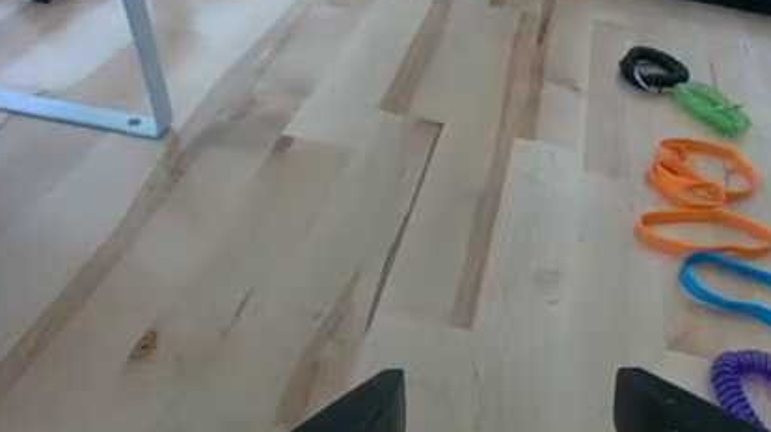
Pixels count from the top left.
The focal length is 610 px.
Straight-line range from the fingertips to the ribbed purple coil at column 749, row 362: 19.4 cm.
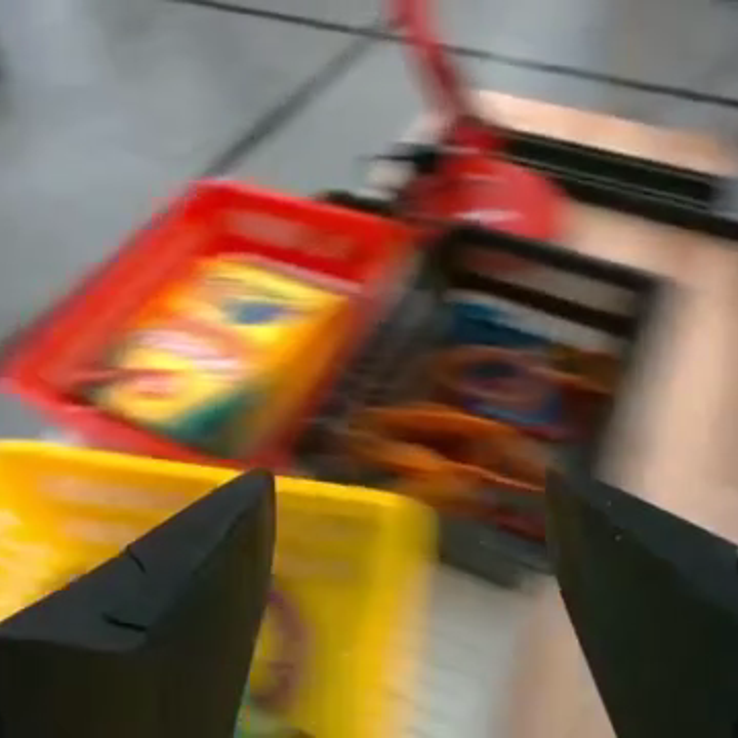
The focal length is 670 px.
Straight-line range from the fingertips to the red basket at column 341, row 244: 22.6 cm.
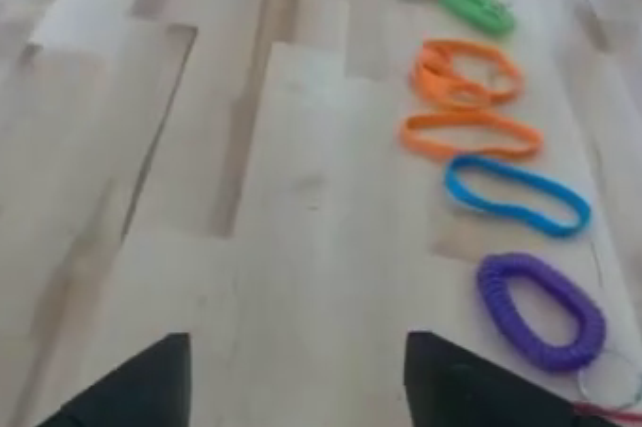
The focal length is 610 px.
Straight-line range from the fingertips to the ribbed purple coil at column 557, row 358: 16.8 cm.
